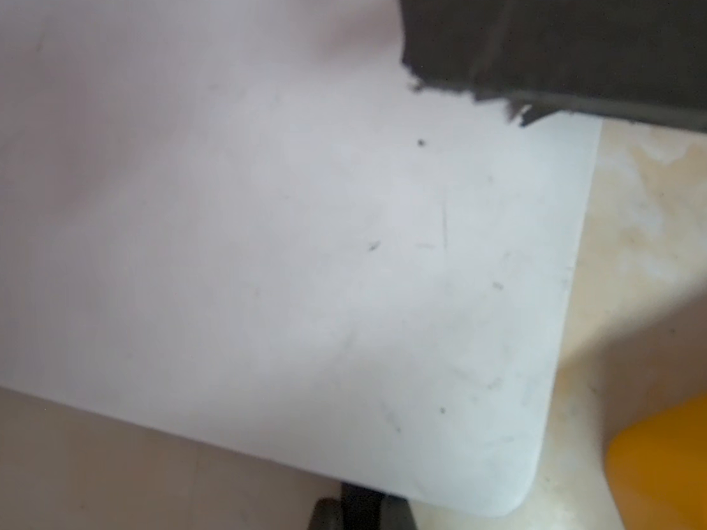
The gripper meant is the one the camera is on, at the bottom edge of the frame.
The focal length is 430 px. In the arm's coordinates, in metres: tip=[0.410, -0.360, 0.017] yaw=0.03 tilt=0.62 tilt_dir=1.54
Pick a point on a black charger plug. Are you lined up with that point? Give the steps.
Black charger plug: at (359, 527)
Spot straight below the gripper: (357, 519)
Gap right in the picture ≈ 0.000 m
Gap up in the picture ≈ 0.000 m
Picture right, in the arm's axes = (cos(yaw), sin(yaw)) = (cos(0.03), sin(0.03)) = (1.000, 0.030)
Picture up, in the arm's axes = (-sin(yaw), cos(yaw)) = (-0.030, 1.000)
Move = gap right × picture right + gap up × picture up = 0.000 × (1.000, 0.030) + 0.000 × (-0.030, 1.000) = (0.000, 0.000) m
Goal = tip + move = (0.410, -0.360) + (0.000, 0.000) = (0.410, -0.360) m
Length of the move = √(0.000² + 0.000²) = 0.000 m
Lined up (within 0.02 m)? 0.000 < 0.02, so yes
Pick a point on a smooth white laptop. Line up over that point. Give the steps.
Smooth white laptop: at (202, 229)
Spot straight below the gripper: (357, 519)
Gap right in the picture ≈ -0.033 m
Gap up in the picture ≈ 0.059 m
Picture right, in the arm's axes = (cos(yaw), sin(yaw)) = (cos(0.03), sin(0.03)) = (1.000, 0.030)
Picture up, in the arm's axes = (-sin(yaw), cos(yaw)) = (-0.030, 1.000)
Move = gap right × picture right + gap up × picture up = -0.033 × (1.000, 0.030) + 0.059 × (-0.030, 1.000) = (-0.035, 0.058) m
Goal = tip + move = (0.410, -0.360) + (-0.035, 0.058) = (0.375, -0.302) m
Length of the move = √((-0.035)² + 0.058²) = 0.068 m
Lined up to begin with (within 0.02 m)? 0.068 ≥ 0.02, so no
